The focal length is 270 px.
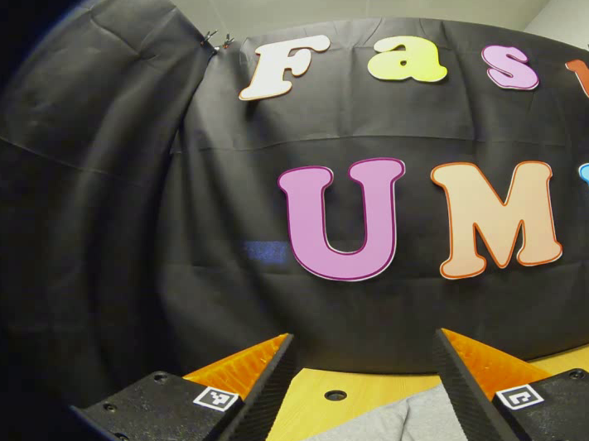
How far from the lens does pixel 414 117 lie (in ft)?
1.884

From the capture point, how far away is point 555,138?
424 mm

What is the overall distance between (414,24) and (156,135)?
0.965 metres

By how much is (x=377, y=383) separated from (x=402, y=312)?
0.228 m

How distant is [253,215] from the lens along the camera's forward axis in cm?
70.1

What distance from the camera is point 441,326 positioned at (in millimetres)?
511

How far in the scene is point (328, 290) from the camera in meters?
0.611

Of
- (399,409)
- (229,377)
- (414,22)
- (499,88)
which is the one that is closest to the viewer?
(229,377)

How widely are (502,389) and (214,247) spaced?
729 mm

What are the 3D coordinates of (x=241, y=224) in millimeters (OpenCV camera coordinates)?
(-145, 13, 709)

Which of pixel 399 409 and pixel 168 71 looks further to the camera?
pixel 168 71

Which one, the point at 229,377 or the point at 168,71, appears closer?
the point at 229,377

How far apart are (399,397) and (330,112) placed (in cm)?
83.2

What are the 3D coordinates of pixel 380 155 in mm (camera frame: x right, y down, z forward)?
(200, -177, 589)

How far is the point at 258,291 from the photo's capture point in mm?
683

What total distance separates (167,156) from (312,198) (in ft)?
1.613

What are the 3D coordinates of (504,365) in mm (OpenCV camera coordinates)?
(85, 75, 71)

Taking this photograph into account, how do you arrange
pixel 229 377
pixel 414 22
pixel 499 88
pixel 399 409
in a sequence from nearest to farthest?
pixel 229 377 < pixel 399 409 < pixel 499 88 < pixel 414 22

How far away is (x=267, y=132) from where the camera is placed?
721mm

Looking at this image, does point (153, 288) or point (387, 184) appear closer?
point (387, 184)

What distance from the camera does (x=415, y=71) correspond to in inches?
23.47

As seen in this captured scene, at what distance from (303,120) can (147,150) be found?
458 mm

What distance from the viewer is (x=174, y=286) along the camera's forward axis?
0.710 metres
